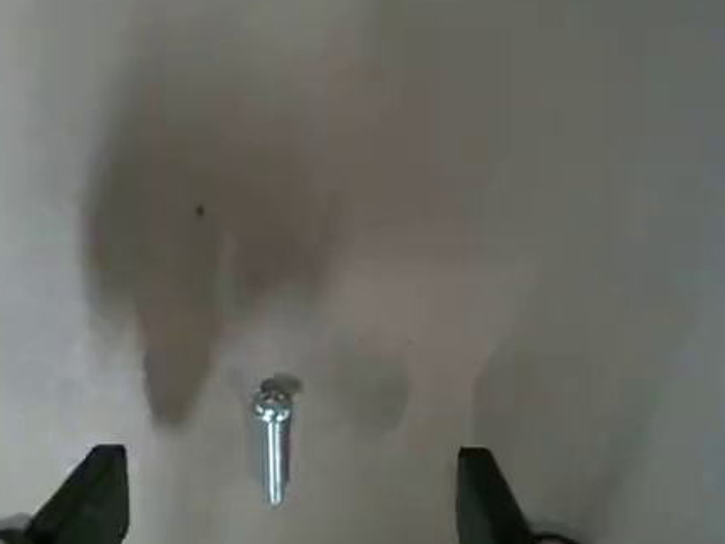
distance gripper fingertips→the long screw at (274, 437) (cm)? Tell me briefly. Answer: The distance separating the long screw at (274, 437) from the fingertips is 0.8 cm.
